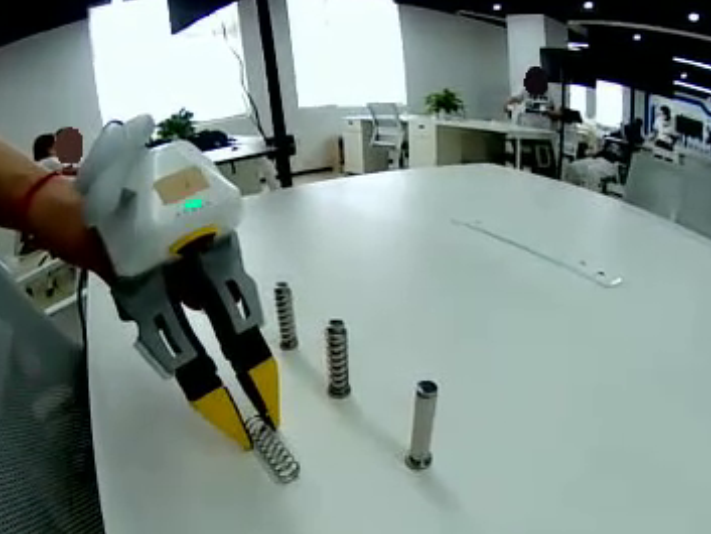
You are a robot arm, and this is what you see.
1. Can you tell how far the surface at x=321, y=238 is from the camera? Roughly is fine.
63 centimetres
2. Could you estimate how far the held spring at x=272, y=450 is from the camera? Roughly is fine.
25 centimetres
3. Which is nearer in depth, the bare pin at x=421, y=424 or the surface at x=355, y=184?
the bare pin at x=421, y=424
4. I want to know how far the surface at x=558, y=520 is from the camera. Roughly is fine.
19 centimetres
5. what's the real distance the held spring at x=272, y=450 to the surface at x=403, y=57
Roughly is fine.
607 centimetres
